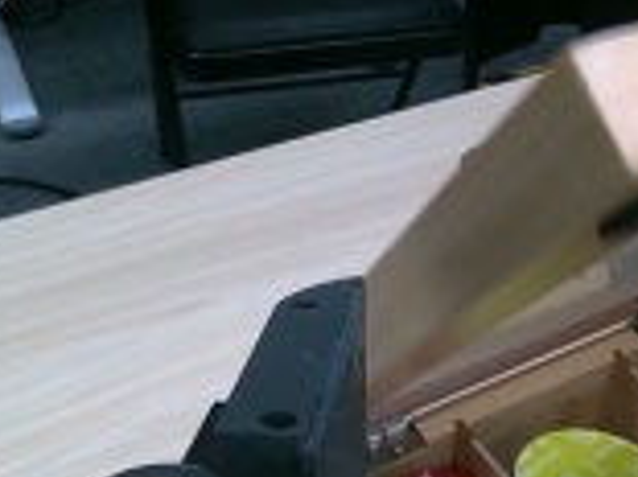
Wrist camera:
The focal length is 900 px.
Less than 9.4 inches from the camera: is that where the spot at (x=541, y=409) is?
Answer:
no
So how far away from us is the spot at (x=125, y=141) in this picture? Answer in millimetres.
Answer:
Somewhere near 1764 millimetres.
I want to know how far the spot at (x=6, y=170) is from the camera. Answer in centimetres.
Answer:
The spot at (x=6, y=170) sits about 169.1 centimetres away.
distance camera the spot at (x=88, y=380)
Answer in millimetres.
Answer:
I'd estimate 412 millimetres.
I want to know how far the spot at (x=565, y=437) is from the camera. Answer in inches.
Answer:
About 11.3 inches from the camera.
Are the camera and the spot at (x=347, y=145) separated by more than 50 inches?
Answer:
no
